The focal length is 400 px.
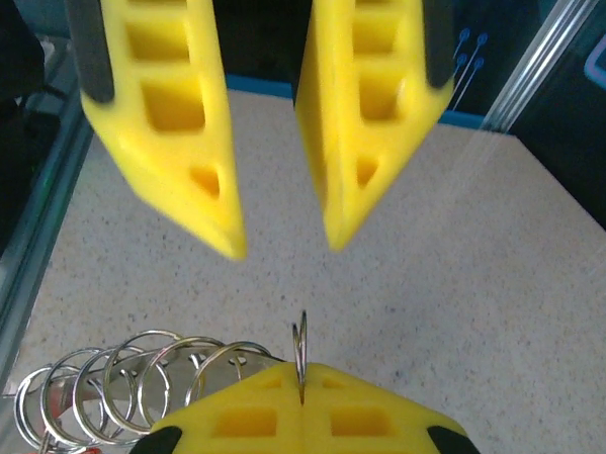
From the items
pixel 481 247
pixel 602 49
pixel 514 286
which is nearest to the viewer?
pixel 514 286

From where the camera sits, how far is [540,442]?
312 millimetres

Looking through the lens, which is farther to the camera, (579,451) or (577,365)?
(577,365)

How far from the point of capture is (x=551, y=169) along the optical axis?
0.706 m

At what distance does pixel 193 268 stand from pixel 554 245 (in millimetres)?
465

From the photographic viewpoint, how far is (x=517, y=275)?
45.8 centimetres

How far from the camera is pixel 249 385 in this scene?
7.7 cm

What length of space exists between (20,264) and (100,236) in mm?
63

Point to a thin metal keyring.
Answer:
(299, 344)

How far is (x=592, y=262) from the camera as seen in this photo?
1.699 feet

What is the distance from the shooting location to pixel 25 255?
316 mm

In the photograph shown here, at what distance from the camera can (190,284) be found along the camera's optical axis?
0.334 metres

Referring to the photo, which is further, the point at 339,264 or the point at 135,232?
the point at 339,264

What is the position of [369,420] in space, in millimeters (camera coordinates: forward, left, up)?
(71, -12, -35)

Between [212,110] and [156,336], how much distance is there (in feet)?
0.829

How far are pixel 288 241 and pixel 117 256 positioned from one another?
0.160 m

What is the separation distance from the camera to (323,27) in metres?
0.084

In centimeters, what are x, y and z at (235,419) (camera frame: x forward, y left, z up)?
(7.0, 1.2, -3.5)
